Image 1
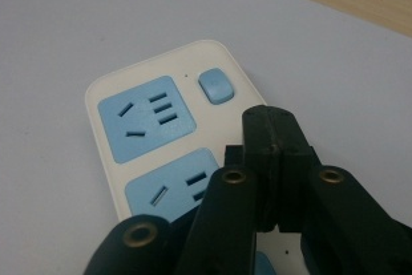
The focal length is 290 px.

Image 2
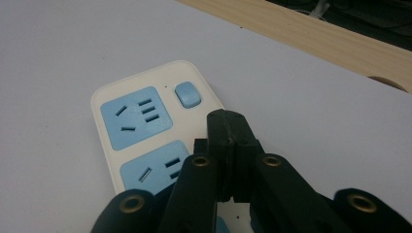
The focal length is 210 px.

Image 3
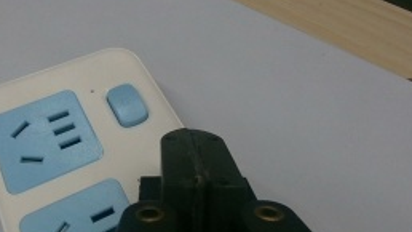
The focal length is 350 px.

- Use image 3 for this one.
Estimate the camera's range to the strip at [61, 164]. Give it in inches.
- 4.7 inches.
